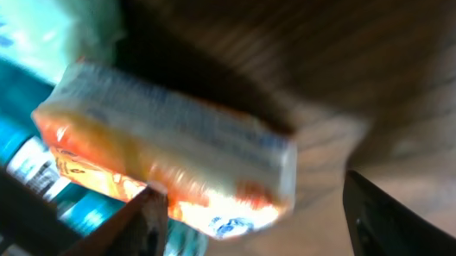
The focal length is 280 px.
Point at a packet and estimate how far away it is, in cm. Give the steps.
Position in the image: (126, 129)
Edge pixels: (44, 102), (294, 202)
Apparent size = √((294 − 44)² + (202 − 102)²) = 269 px
Real size ≈ 7.1 cm
Depth = focal length × real size / apparent size = 280 × 7.1 / 269 = 7.4 cm
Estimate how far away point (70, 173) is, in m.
0.095
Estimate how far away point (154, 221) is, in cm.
8.6
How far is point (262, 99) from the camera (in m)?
0.093
